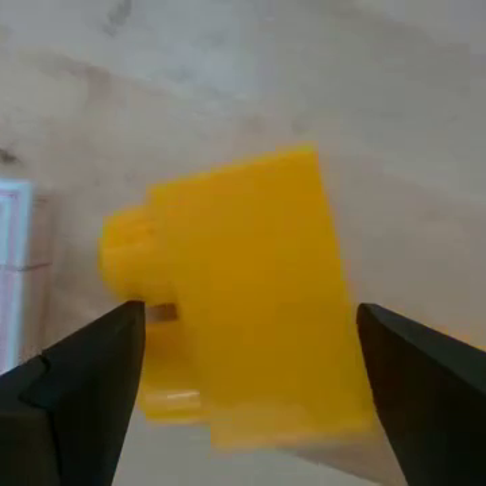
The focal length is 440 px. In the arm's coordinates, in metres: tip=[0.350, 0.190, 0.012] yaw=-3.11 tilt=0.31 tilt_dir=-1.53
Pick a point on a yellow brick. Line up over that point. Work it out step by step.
Yellow brick: at (245, 285)
Spot straight below the gripper: (252, 319)
Gap right in the image ~ -0.003 m
Gap up in the image ~ 0.010 m
Image right, in the arm's axes = (cos(yaw), sin(yaw)) = (cos(-3.11), sin(-3.11)) = (-1.000, -0.032)
Image up, in the arm's axes = (-sin(yaw), cos(yaw)) = (0.032, -1.000)
Move = gap right * image right + gap up * image up = -0.003 * (-1.000, -0.032) + 0.010 * (0.032, -1.000) = (0.003, -0.010) m
New position = tip + move = (0.350, 0.190) + (0.003, -0.010) = (0.353, 0.180) m
Length of the move = sqrt(0.003**2 + (-0.010)**2) = 0.010 m
Lined up to begin with (within 0.02 m)? 0.010 < 0.02, so yes
